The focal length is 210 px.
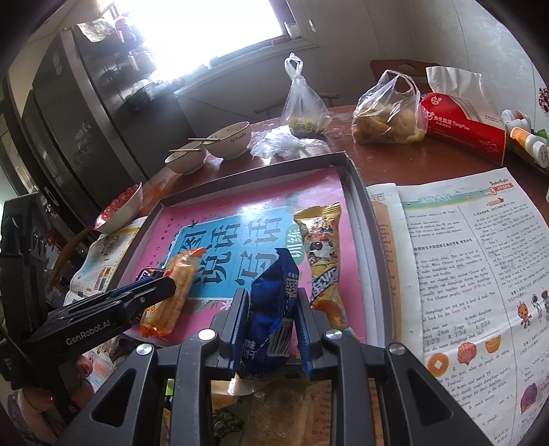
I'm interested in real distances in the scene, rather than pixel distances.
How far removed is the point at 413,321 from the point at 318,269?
0.086 metres

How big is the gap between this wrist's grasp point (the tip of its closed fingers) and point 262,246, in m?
0.088

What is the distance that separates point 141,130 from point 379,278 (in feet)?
3.727

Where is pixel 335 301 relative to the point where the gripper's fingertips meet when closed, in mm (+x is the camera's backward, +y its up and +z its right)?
(9, 0, 37)

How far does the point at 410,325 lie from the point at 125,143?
1099 millimetres

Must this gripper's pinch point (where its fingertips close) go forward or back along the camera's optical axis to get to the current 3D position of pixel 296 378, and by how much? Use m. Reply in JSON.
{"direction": "back", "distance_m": 0.021}

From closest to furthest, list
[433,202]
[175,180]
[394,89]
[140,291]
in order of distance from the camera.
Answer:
1. [140,291]
2. [433,202]
3. [394,89]
4. [175,180]

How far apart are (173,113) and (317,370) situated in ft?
4.576

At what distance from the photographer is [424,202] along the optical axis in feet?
0.625

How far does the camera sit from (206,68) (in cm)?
92.9

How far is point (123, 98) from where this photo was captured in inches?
25.32

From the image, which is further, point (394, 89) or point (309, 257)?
point (394, 89)

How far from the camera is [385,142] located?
0.295 metres

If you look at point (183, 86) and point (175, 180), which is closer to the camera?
point (175, 180)

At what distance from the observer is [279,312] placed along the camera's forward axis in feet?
0.322

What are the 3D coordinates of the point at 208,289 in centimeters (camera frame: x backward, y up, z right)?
(-19.7, -4.8, -6.2)

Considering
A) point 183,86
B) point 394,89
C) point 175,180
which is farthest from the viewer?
point 183,86

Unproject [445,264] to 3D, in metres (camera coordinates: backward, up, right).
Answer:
(-0.140, -0.022, 0.154)

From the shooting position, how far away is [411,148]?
10.59 inches

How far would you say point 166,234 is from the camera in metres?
0.292

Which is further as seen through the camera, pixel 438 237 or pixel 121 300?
pixel 438 237

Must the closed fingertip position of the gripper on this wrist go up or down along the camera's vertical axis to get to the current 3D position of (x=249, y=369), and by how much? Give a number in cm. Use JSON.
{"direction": "down", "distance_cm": 2.8}

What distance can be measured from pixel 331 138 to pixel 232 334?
401 millimetres

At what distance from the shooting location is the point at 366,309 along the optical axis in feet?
0.440

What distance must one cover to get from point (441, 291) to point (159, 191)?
0.585 meters

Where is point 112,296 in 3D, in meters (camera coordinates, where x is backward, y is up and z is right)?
(-0.154, -0.054, -0.153)

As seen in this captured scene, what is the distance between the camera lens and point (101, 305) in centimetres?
10.4
